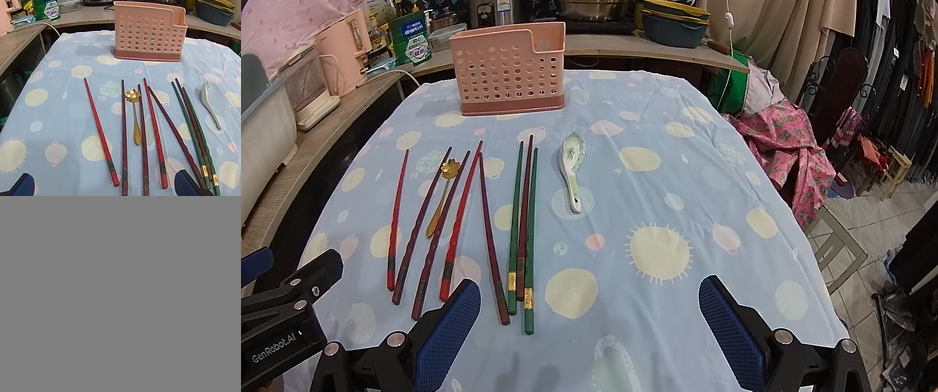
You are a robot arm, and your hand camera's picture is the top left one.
How much distance separates the camera from the spot at (x=93, y=33)? Round it.
approx. 58 cm
If I'm looking through this camera, how far away is the spot at (x=177, y=133)? Round it.
approx. 27 cm
Figure out whether the spot at (x=0, y=34) or the pink holder at (x=149, y=30) is nearer the camera.
the pink holder at (x=149, y=30)
Which one is more distant from the lens: the spot at (x=123, y=35) or the spot at (x=228, y=139)?
the spot at (x=123, y=35)
Quick one: depth of the spot at (x=126, y=158)? Round it.
approx. 23 cm
